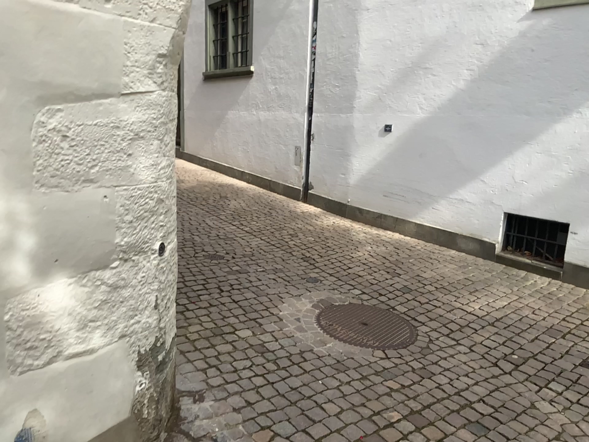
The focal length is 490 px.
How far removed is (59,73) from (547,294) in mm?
3931

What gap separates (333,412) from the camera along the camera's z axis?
2416mm

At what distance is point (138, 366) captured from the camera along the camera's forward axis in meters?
2.02

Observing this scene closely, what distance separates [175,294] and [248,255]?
247 centimetres

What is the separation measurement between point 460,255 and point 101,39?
162 inches

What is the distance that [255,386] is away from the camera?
2.57m

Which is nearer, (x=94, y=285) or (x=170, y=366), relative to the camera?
(x=94, y=285)

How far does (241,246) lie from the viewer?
4.83m

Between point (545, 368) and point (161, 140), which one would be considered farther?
point (545, 368)

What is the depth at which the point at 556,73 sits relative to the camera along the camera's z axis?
14.0 feet

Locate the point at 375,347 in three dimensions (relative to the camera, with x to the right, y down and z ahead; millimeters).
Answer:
(552, 816, 3156)

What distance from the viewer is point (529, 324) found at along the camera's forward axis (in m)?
3.55

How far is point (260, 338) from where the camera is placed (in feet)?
10.1

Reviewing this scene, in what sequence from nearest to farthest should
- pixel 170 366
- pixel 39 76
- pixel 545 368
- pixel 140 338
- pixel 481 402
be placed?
pixel 39 76
pixel 140 338
pixel 170 366
pixel 481 402
pixel 545 368

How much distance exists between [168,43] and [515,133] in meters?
3.78

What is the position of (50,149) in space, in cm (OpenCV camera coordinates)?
(-76, -23, 154)

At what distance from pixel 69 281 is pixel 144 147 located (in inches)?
21.9

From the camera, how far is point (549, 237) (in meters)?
4.45

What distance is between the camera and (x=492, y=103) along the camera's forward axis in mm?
4723

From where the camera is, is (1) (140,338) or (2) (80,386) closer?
(2) (80,386)

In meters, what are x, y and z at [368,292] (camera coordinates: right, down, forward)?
(0.65, 0.58, 4.02)

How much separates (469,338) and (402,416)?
3.78ft

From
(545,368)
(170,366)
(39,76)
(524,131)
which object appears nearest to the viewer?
(39,76)
